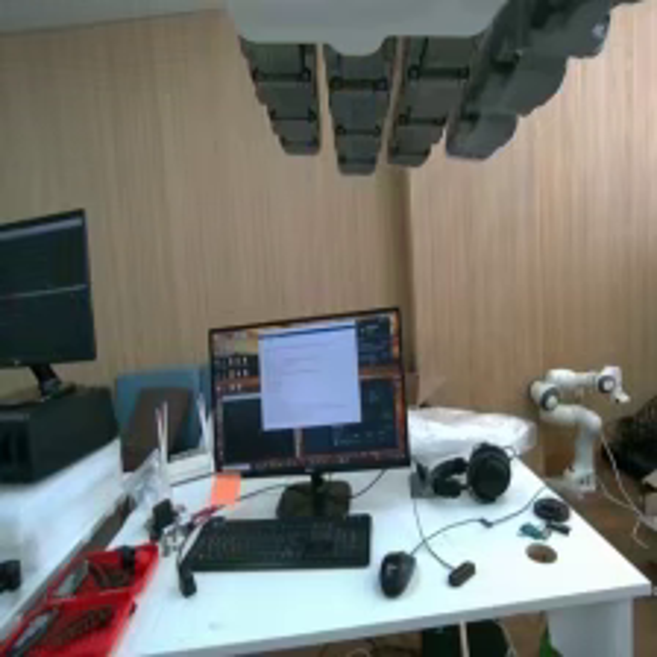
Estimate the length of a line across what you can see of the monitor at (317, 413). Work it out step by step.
True size ≈ 52.8 cm
Edges: (216, 421), (406, 407)
Size in pixels = √((406 − 216)² + (421 − 407)²) = 191 px
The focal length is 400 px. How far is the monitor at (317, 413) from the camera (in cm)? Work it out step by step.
Distance from the camera = focal length × true size ÷ size in pixels = 400 × 52.8 ÷ 191 = 110.6 cm
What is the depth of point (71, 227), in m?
1.13
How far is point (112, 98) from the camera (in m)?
2.77
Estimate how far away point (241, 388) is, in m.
1.13
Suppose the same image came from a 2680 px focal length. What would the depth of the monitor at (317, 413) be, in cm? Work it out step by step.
Distance from the camera = focal length × true size ÷ size in pixels = 2680 × 52.8 ÷ 191 = 740.9 cm
